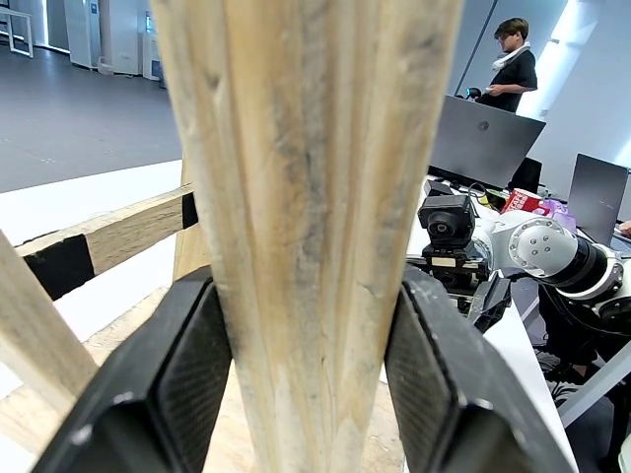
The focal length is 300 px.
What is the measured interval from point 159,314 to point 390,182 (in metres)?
0.056

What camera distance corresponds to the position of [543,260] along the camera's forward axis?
1.015 ft

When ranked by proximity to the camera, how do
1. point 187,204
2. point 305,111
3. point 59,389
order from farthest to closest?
1. point 187,204
2. point 59,389
3. point 305,111

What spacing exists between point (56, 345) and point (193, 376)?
92 millimetres

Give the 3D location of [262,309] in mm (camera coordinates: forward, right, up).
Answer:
(75, -13, -15)

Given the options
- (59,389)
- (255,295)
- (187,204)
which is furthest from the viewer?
(187,204)

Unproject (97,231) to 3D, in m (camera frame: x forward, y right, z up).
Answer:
(0.134, -0.098, 0.009)

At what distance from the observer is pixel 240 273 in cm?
7.1

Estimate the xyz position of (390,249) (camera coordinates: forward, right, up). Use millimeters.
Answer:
(65, 16, 1)

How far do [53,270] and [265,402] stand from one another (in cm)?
10.0

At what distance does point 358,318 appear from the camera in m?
0.073

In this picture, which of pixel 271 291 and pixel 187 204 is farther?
pixel 187 204

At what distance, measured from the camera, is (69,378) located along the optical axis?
124 mm

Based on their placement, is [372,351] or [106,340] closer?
[372,351]

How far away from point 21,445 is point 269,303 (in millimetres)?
217

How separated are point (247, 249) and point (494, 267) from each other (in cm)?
32.9

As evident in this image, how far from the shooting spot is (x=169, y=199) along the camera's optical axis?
0.173 meters

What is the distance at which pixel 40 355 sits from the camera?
0.360 feet

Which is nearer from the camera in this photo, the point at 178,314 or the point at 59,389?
the point at 178,314

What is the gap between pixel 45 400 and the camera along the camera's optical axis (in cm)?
12.5

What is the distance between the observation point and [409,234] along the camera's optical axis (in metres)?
0.065

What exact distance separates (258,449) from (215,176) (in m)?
0.101

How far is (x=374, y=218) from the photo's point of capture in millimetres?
62
